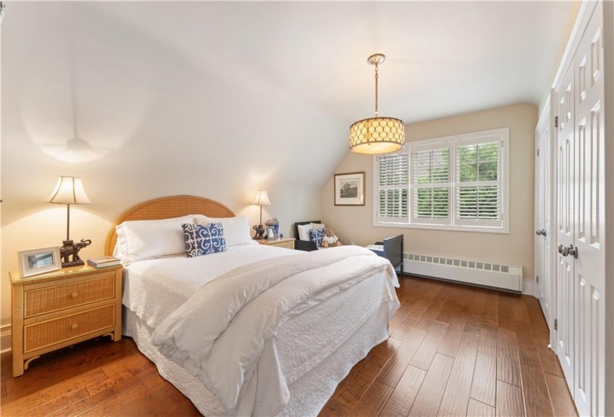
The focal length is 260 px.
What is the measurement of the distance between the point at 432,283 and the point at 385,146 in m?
2.59

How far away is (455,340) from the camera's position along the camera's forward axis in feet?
7.43

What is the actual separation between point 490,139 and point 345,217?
2.56 metres

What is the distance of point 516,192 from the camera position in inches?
134

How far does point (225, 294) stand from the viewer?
4.31ft

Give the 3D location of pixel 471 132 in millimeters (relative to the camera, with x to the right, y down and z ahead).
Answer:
(2347, -1088, 3686)

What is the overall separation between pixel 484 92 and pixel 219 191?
139 inches

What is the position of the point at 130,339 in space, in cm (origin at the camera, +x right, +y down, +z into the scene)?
(-157, 116, 230)

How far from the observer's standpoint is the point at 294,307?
1370 mm

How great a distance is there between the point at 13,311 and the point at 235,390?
6.13ft

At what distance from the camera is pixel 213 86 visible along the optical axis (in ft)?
8.30

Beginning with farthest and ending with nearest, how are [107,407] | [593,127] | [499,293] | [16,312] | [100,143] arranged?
[499,293] > [100,143] > [16,312] > [107,407] > [593,127]

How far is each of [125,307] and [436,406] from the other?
254 cm

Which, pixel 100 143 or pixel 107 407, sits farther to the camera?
pixel 100 143

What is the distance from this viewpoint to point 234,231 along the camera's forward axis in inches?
124

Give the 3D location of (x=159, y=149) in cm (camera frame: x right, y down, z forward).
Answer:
(-156, -63, 274)

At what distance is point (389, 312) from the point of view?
2.29m

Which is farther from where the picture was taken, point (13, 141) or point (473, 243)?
point (473, 243)

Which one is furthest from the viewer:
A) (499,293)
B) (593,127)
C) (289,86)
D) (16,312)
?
(499,293)

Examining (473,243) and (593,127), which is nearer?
(593,127)

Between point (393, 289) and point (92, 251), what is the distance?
2.93 m

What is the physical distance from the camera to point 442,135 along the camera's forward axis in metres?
3.91

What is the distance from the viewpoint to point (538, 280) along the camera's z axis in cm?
312
